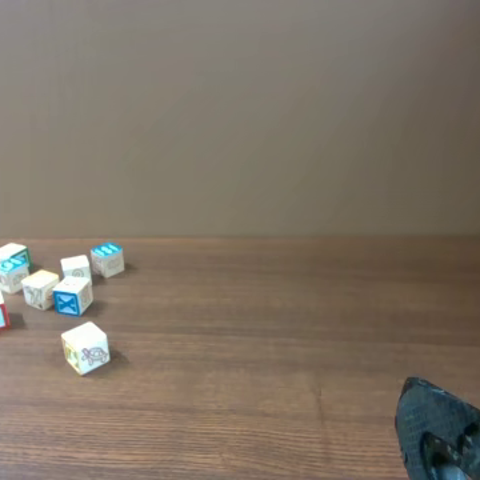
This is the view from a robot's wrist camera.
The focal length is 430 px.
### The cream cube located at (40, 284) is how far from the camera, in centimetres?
46.8 centimetres

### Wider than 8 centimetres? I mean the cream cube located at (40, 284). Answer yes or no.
no

